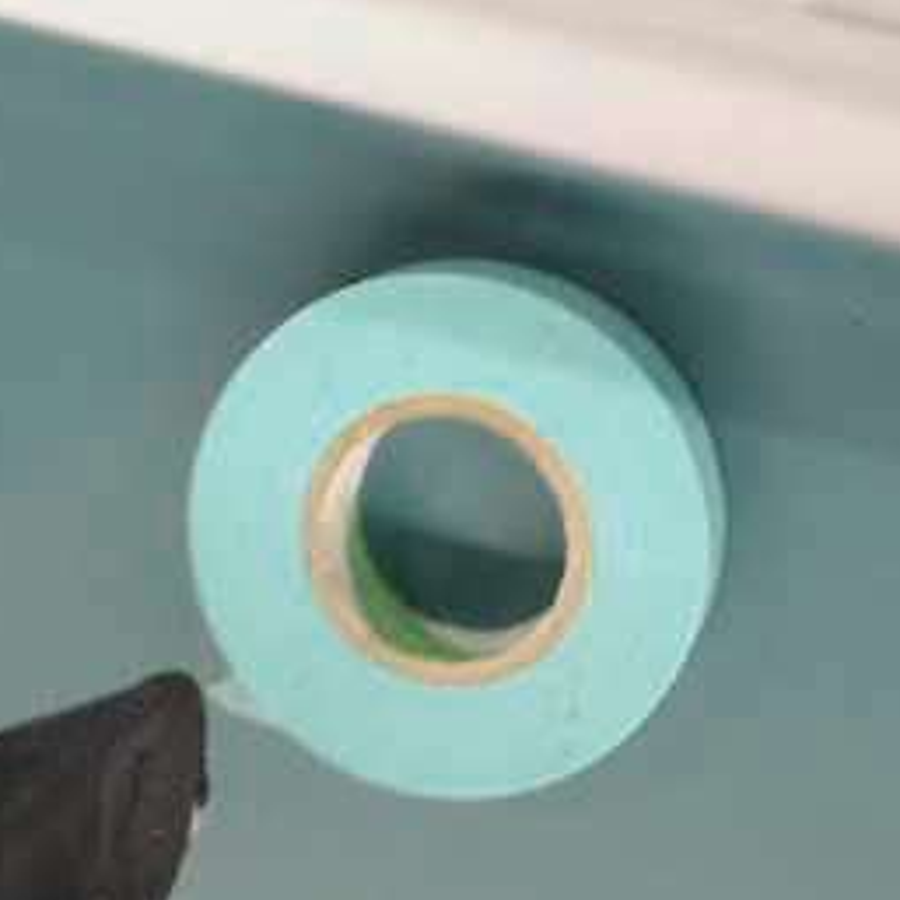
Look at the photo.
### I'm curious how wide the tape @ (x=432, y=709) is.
roughly 5.4 centimetres

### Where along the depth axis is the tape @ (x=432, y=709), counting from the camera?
roughly 22.9 centimetres

